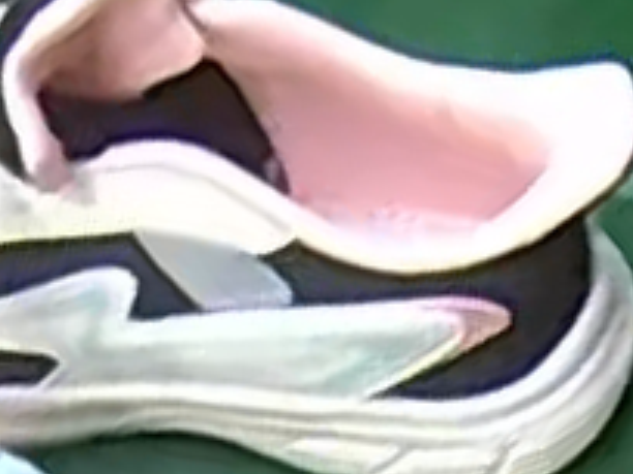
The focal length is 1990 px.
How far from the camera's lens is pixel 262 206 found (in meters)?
0.435

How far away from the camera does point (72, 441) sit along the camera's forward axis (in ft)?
1.633

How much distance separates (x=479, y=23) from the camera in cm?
58.8

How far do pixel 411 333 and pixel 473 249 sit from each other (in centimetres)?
2.7

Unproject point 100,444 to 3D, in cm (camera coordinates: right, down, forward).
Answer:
(-5.5, 5.3, 50.2)

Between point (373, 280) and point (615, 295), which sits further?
point (615, 295)

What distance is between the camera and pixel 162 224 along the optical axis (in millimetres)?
446

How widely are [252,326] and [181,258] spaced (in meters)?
0.025

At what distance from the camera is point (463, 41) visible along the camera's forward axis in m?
0.584

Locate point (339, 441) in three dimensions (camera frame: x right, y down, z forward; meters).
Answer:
(0.006, 0.050, 0.484)

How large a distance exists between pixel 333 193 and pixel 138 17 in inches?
3.79

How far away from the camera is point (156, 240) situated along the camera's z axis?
450 mm

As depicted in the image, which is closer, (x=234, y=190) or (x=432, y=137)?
(x=234, y=190)

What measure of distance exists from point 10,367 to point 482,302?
120 millimetres

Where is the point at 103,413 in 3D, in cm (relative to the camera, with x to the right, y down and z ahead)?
(-5.3, 4.4, 48.9)

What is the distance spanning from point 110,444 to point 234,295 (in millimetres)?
71

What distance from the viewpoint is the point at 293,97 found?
1.594 ft

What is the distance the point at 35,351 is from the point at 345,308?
8.2cm

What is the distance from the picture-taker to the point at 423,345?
0.452m

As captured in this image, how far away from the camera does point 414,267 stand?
1.447 feet
